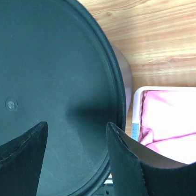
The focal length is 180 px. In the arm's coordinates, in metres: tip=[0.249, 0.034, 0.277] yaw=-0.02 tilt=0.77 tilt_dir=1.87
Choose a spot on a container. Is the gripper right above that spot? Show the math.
Container: at (20, 98)
Going straight down, the gripper lands at: (84, 120)
Offset right in the image ≈ -0.070 m
Offset up in the image ≈ 0.018 m
Image right, in the arm's axes = (cos(yaw), sin(yaw)) = (cos(-0.02), sin(-0.02)) = (1.000, -0.020)
Image up, in the arm's axes = (-sin(yaw), cos(yaw)) = (0.020, 1.000)
Move = offset right × image right + offset up × image up = -0.070 × (1.000, -0.020) + 0.018 × (0.020, 1.000) = (-0.070, 0.019) m
Goal = tip + move = (0.249, 0.034) + (-0.070, 0.019) = (0.179, 0.053) m
Length of the move = √((-0.070)² + 0.019²) = 0.073 m
Lined up (within 0.02 m)? 0.073 ≥ 0.02, so no
